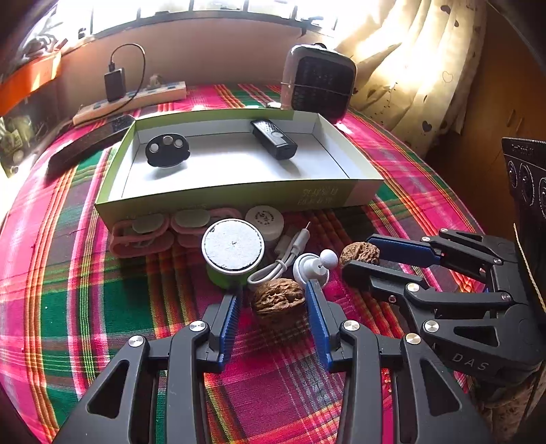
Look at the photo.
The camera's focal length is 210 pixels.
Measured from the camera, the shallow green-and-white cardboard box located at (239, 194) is 13.9 centimetres away.
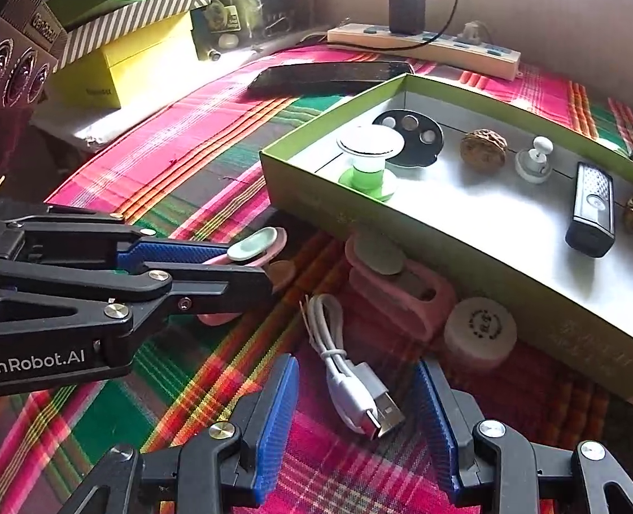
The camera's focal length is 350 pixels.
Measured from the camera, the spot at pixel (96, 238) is 12.5 centimetres away.
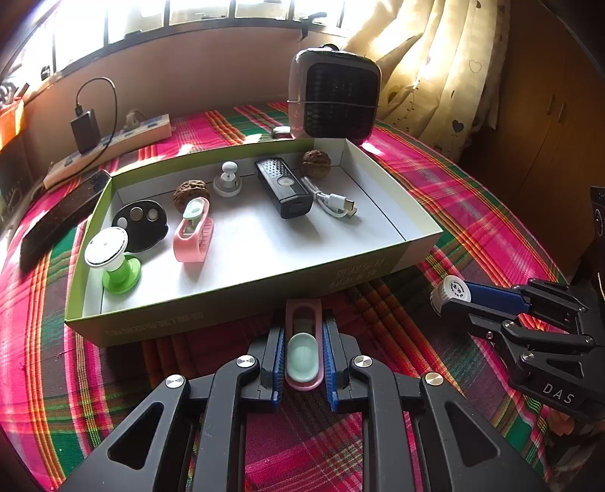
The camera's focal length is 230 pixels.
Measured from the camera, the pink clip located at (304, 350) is 10.0 centimetres away.
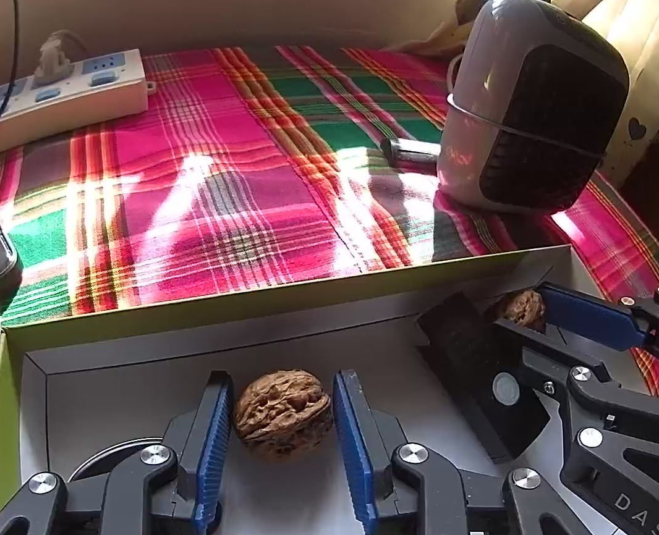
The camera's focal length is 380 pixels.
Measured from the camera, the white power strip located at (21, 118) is 17.4 centimetres away.
